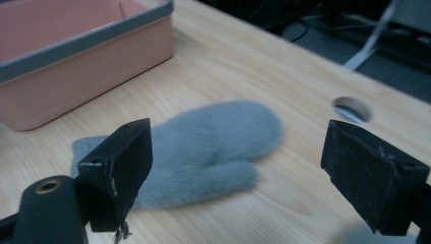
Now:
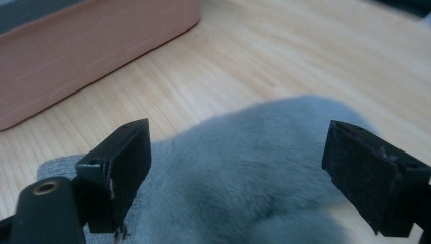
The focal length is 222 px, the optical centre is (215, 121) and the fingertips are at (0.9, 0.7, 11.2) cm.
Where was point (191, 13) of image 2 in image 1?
[167, 49]
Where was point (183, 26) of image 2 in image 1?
[162, 58]
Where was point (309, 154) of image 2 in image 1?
[243, 138]
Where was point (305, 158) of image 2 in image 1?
[240, 141]
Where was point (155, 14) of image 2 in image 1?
[143, 50]
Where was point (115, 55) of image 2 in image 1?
[114, 77]
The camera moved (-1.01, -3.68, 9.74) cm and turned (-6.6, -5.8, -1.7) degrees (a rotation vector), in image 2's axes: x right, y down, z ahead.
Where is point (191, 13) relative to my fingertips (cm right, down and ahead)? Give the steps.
In image 1: (167, 49)
Lens distortion: small
Without the rotation = (167, 49) rotated by (6.6, 5.8, 1.7) degrees = (191, 20)
Disparity in y = 20 - 13 = 7 px, too small to triangulate
Depth ≈ 23.7 cm
Right of the camera = (x - centre x) · depth / focal length = (191 - 215) · 23.7 / 222 = -2.6 cm
Down from the camera = (y - centre y) · depth / focal length = (13 - 121) · 23.7 / 222 = -11.5 cm
Offset = (right, down, depth) - fingertips = (-2.6, -11.5, 23.7) - (0.9, 0.7, 11.2) = (-3.5, -12.2, 12.5) cm
Would the fingertips close on that exact spot? no
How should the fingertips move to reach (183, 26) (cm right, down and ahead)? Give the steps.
In image 1: (162, 58)
Lens distortion: small
Without the rotation = (162, 58) rotated by (6.6, 5.8, 1.7) degrees = (186, 30)
Disparity in y = 30 - 26 = 4 px, too small to triangulate
Depth ≈ 24.3 cm
Right of the camera = (x - centre x) · depth / focal length = (183 - 215) · 24.3 / 222 = -3.5 cm
Down from the camera = (y - centre y) · depth / focal length = (26 - 121) · 24.3 / 222 = -10.4 cm
Offset = (right, down, depth) - fingertips = (-3.5, -10.4, 24.3) - (0.9, 0.7, 11.2) = (-4.4, -11.1, 13.1) cm
Would the fingertips close on that exact spot? no
